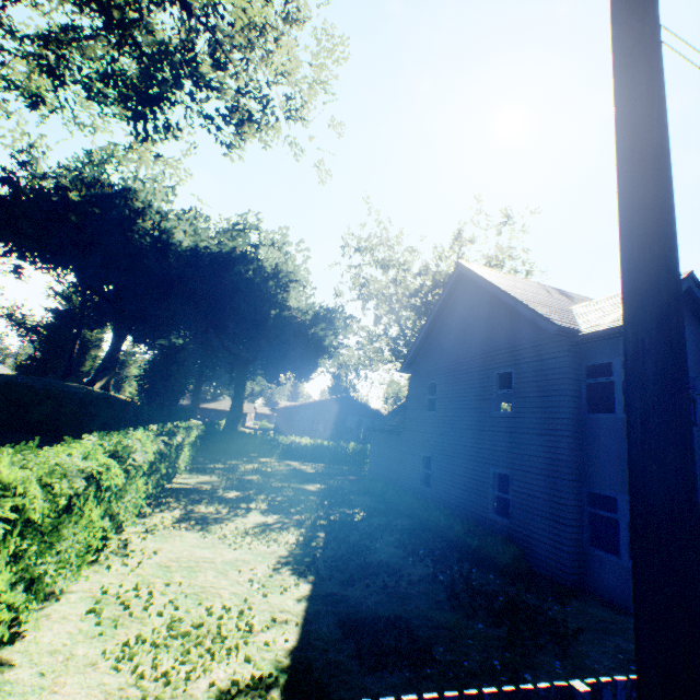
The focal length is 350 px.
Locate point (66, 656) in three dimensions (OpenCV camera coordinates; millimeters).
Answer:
(-3697, 3996, 4559)

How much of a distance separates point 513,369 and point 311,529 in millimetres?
8718

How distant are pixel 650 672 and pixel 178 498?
46.7 ft

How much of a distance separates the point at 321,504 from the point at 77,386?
38.7 meters

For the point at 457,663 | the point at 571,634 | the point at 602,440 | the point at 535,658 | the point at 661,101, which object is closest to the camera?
the point at 661,101

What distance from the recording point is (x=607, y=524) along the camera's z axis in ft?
30.1

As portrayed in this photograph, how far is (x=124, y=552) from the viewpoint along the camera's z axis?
25.7 feet

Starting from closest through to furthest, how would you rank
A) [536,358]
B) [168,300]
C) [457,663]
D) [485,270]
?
[457,663], [536,358], [485,270], [168,300]

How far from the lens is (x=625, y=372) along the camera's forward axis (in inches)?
59.4

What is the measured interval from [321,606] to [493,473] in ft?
26.7

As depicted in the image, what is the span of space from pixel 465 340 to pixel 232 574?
39.9 feet

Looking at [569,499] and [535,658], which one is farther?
[569,499]

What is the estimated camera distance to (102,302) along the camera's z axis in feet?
158

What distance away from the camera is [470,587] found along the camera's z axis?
828 cm

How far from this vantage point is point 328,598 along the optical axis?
22.8ft

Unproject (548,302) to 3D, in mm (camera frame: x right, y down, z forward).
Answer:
(7462, -1788, 13156)

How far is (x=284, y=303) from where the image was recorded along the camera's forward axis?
1559 inches

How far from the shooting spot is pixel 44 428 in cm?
2498

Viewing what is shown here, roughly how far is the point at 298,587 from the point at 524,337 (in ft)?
33.3

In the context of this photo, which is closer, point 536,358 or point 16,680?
point 16,680

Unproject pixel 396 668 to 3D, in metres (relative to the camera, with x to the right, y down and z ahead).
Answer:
(0.68, 4.69, 5.15)

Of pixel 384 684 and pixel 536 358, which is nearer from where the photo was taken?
pixel 384 684

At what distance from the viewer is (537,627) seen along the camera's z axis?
683cm
